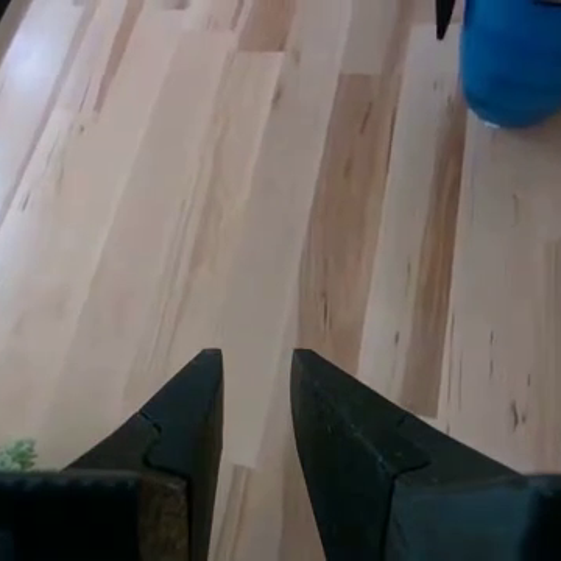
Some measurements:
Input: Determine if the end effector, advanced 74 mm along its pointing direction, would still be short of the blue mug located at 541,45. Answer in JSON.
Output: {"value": true}
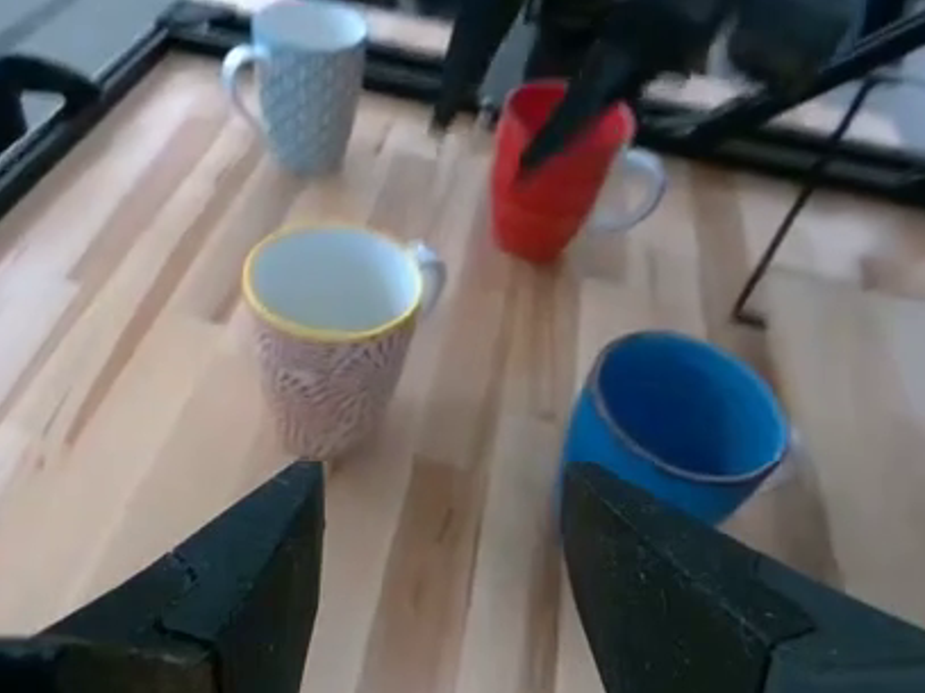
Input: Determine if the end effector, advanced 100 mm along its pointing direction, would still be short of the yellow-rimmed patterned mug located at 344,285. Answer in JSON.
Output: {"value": true}
